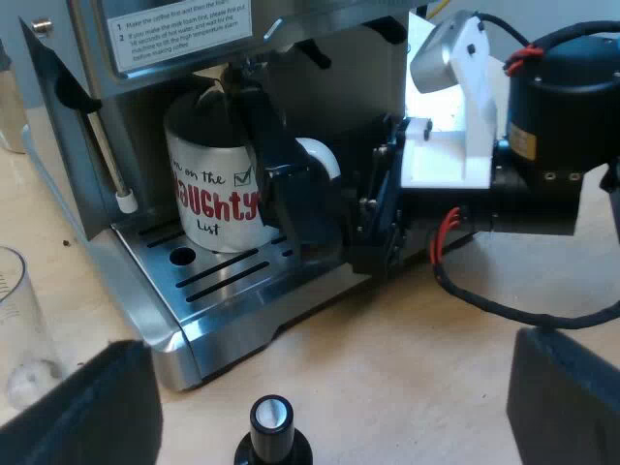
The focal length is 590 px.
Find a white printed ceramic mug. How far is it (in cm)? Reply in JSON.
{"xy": [216, 189], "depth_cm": 38.7}
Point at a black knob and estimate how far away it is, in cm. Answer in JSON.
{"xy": [272, 441], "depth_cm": 32.8}
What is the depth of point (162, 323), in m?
0.39
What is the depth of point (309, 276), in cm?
42.4
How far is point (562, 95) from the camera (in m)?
0.28
